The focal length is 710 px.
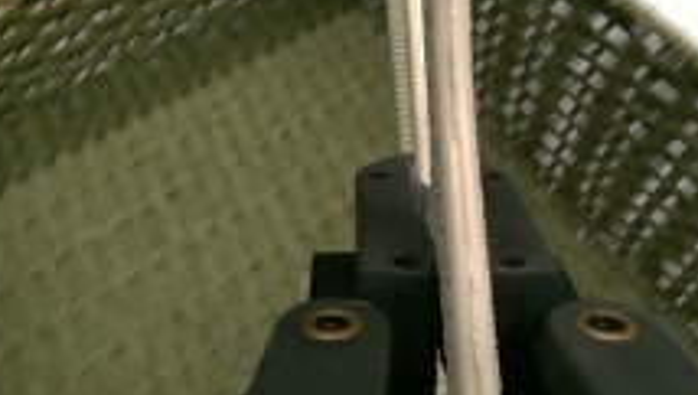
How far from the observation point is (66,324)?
0.301 metres

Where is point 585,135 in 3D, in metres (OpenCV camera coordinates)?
(0.096, -0.025, 0.282)

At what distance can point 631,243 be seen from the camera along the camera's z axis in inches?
11.44

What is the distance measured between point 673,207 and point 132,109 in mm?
255

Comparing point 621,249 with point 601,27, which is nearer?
point 601,27

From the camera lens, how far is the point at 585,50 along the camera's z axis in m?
0.258

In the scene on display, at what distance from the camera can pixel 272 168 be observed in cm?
34.0

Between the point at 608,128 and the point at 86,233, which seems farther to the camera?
the point at 86,233

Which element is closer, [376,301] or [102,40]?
[376,301]

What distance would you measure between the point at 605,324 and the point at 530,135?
0.810 feet

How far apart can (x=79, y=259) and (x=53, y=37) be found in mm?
108

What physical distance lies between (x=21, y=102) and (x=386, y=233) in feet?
1.025

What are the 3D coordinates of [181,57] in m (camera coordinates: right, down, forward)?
(-0.087, -0.073, 0.378)

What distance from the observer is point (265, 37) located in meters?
0.384

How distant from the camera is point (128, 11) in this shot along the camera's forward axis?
0.355 m

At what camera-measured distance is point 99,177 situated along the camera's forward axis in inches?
13.36

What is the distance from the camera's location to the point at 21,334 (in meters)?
0.299
